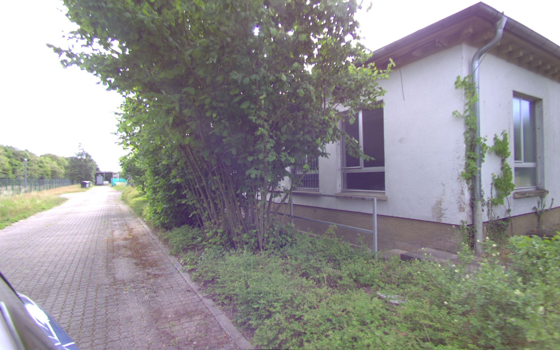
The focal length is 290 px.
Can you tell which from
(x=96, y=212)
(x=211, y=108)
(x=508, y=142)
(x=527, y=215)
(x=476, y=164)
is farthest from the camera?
(x=96, y=212)

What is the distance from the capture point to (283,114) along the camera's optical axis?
4.15 m

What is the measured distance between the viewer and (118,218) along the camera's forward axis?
12.3 meters

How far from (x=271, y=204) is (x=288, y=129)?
138 centimetres

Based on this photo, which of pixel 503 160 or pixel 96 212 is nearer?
pixel 503 160

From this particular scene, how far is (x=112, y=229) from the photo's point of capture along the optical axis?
9099mm

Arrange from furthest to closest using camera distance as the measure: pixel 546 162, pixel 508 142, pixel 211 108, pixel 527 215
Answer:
1. pixel 546 162
2. pixel 527 215
3. pixel 508 142
4. pixel 211 108

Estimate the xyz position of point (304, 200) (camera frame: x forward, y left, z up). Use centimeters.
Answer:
(973, -97, -87)

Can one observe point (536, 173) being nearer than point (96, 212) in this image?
Yes

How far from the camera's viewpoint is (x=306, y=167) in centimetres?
445

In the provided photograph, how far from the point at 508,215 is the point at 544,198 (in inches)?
74.9

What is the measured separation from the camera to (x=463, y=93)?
5.42 meters

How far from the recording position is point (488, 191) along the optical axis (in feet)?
17.8

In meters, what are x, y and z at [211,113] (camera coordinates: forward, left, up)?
(4.42, 0.98, 0.89)

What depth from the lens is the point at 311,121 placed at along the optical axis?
448cm

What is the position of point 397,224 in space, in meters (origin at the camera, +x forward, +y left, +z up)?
(6.61, -2.78, -1.11)

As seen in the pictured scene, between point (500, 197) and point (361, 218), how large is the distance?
9.62ft

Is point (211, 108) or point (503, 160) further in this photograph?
point (503, 160)

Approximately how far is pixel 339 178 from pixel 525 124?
4.47 metres

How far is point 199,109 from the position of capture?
4.17m

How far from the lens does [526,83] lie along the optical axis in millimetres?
6628

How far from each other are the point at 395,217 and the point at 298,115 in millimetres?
3820

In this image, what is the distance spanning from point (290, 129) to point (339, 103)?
1024 mm
